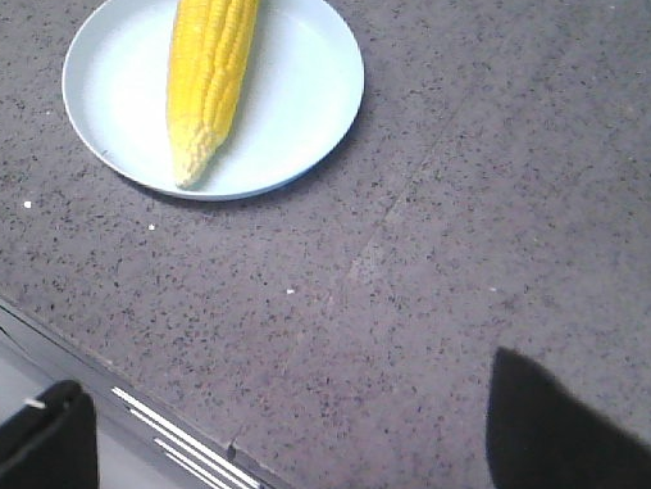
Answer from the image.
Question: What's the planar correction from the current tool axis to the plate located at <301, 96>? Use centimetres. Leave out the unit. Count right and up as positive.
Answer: (+0.6, +2.0)

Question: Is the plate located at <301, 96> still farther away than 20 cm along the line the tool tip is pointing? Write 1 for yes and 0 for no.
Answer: 1

